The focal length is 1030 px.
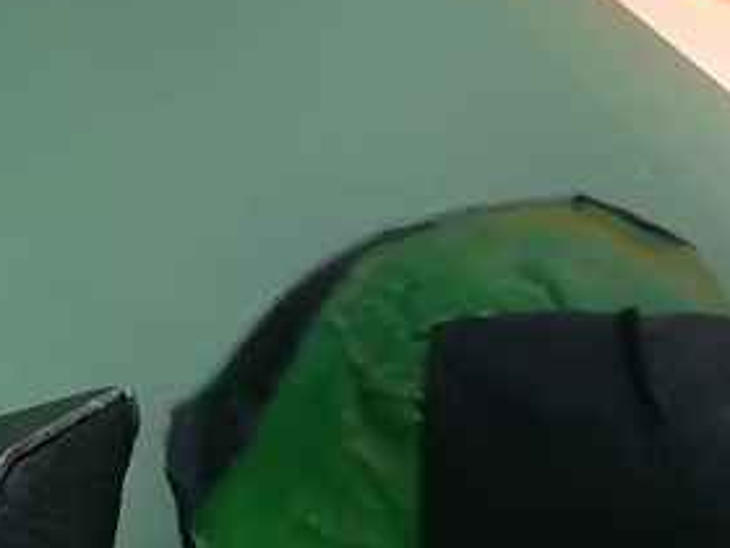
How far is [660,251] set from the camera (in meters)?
0.100

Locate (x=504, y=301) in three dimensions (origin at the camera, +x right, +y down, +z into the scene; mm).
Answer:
(12, 2, 87)

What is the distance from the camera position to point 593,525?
80 mm

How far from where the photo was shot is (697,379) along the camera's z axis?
0.085 metres

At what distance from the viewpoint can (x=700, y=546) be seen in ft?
0.264

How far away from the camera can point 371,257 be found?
0.308 ft

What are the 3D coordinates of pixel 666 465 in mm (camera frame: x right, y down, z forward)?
(24, 15, 81)

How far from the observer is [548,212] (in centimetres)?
10.0

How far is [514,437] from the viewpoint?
0.081 m

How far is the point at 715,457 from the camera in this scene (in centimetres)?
8.2

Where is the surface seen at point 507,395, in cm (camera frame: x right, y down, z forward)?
(1.1, 1.0, 8.2)

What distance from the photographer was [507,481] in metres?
0.081

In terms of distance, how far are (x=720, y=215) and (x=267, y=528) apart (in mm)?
108
